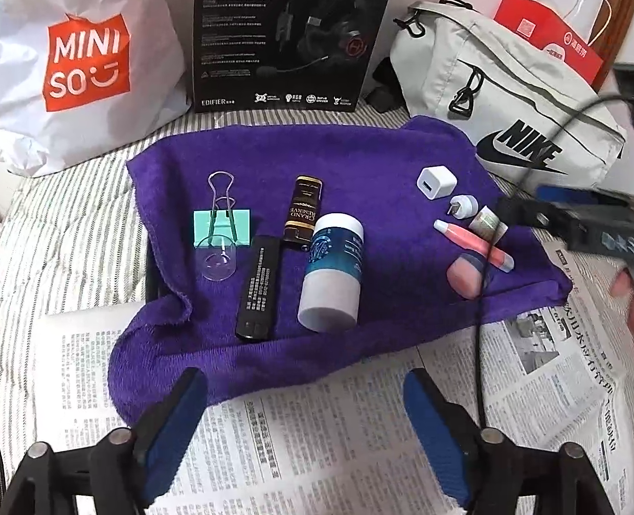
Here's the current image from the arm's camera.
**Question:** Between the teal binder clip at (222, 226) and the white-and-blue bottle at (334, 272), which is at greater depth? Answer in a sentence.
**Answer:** That's the teal binder clip.

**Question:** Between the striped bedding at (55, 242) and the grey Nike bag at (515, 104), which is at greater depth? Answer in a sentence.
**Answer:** That's the grey Nike bag.

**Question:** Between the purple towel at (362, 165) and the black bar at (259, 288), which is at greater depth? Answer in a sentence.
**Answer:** That's the purple towel.

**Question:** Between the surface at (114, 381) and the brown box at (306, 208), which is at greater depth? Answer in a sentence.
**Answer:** That's the brown box at (306, 208).

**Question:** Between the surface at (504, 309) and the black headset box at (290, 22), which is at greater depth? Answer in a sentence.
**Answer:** That's the black headset box at (290, 22).

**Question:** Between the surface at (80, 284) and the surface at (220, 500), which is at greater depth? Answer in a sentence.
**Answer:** That's the surface at (80, 284).

